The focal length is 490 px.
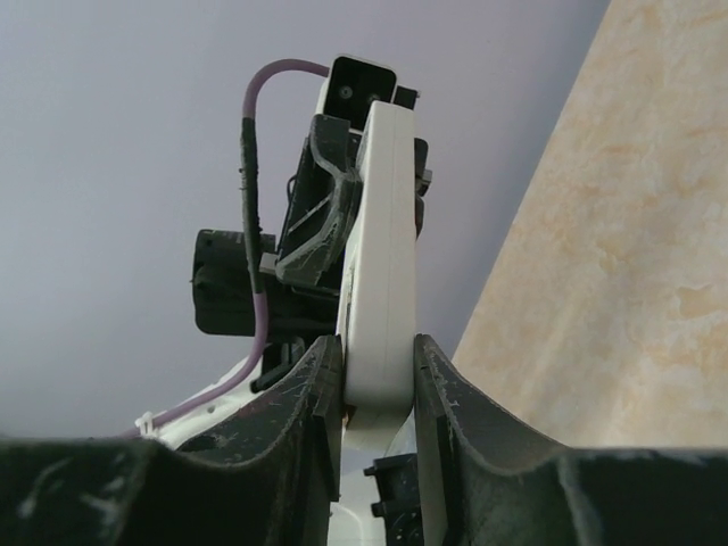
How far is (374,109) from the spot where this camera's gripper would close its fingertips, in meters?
0.113

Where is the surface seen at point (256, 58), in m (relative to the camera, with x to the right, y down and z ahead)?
(-0.135, -0.272, 0.631)

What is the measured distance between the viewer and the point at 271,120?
0.652 meters

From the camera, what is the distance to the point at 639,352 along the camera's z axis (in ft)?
1.371

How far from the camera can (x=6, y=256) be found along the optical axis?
0.625m

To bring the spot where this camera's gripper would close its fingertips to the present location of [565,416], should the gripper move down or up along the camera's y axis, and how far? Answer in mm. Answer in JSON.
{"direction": "down", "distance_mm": 121}

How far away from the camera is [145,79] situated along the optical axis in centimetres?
61.2

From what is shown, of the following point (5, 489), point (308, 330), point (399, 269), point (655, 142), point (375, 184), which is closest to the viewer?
point (5, 489)

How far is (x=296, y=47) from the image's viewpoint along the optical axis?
0.637 meters

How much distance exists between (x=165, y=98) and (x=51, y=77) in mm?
123

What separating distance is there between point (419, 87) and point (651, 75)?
0.290 meters

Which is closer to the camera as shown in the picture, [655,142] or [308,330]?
[308,330]

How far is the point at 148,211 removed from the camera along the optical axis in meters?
0.646

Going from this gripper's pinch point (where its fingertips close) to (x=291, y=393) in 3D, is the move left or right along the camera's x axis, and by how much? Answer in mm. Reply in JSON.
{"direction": "left", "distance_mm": 19}

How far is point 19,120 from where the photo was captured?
0.595m

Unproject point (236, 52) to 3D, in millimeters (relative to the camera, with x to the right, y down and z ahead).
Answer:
(-159, -276, 625)

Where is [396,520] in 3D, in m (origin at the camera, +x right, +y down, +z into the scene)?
(0.029, 0.215, 0.423)

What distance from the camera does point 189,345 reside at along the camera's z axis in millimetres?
694

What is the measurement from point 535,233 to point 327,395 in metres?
0.581

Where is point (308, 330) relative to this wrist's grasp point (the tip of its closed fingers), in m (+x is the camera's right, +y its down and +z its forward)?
(-0.043, 0.020, 0.206)

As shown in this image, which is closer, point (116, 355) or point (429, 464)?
point (429, 464)

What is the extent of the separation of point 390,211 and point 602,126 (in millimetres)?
509

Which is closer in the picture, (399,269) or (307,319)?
(399,269)

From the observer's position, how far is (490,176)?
729 millimetres

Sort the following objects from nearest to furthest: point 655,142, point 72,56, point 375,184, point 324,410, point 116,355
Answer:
point 324,410
point 375,184
point 655,142
point 72,56
point 116,355

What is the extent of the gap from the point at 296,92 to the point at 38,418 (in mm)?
555

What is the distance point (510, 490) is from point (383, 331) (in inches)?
3.77
